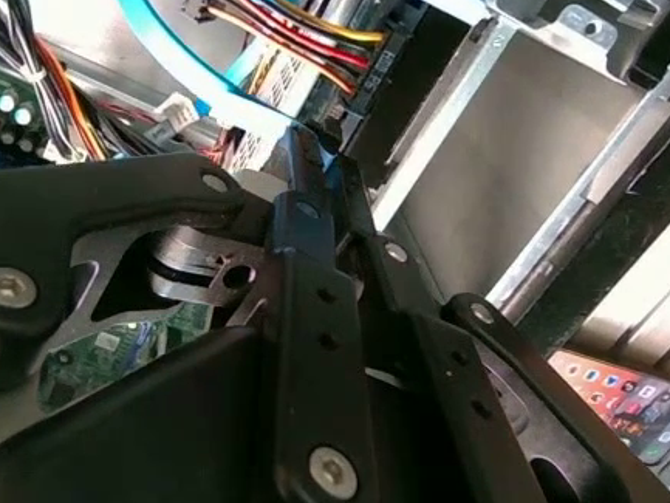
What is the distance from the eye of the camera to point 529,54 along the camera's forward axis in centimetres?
25.8

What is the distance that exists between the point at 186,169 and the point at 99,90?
0.222 m

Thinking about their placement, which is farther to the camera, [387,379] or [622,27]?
[622,27]

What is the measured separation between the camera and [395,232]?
31.0 centimetres

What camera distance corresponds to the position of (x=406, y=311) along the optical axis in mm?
106

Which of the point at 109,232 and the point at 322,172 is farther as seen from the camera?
the point at 322,172

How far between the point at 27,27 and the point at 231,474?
0.210 meters

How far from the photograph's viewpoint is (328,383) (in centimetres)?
7.8

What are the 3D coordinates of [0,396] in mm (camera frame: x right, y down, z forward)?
(-38, 17, 67)

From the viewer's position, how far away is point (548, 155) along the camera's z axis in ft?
0.740

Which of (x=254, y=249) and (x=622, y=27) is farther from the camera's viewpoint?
(x=622, y=27)

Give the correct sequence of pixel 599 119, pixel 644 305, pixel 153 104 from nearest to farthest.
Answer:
1. pixel 599 119
2. pixel 153 104
3. pixel 644 305

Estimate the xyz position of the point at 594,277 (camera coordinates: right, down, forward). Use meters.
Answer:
(0.072, 0.007, 0.180)

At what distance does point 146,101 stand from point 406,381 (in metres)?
0.258

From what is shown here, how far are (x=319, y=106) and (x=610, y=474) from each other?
0.116m

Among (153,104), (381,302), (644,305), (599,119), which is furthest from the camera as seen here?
(644,305)

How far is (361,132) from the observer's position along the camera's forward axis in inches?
6.73

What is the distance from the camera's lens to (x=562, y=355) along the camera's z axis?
0.421 m

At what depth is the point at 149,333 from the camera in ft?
1.137

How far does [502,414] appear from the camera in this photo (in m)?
0.091

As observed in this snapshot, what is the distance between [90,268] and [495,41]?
121mm

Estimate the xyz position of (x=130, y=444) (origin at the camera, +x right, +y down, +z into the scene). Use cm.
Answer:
(-2.2, 2.1, 6.4)
